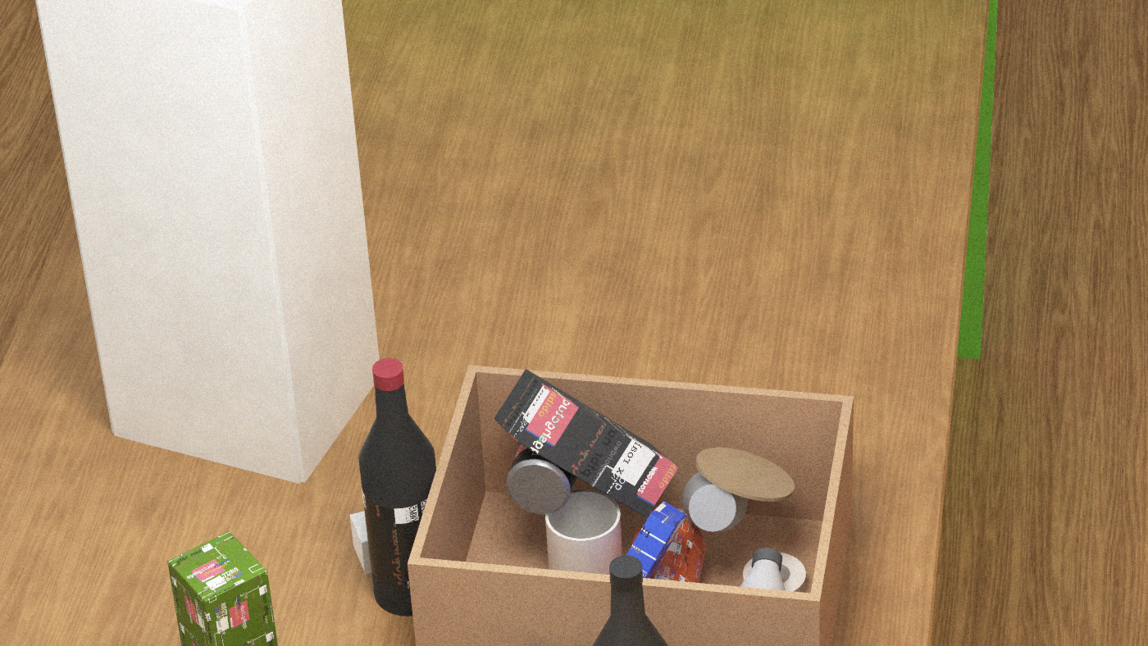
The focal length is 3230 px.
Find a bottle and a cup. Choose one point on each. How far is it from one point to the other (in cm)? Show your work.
Bottle: at (394, 487), depth ≈ 319.4 cm
Cup: at (712, 506), depth ≈ 322.2 cm
Gap across the image ≈ 31.6 cm
Depth gap = 322.2 − 319.4 = 2.8 cm
Total distance = √(gap across the image² + depth gap²) = √(31.6² + 2.8²) = 31.7 cm
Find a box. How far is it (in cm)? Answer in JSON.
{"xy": [657, 537], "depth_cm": 313.7}
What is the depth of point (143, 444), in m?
3.531
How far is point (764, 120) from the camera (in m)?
3.948
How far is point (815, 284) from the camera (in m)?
3.696
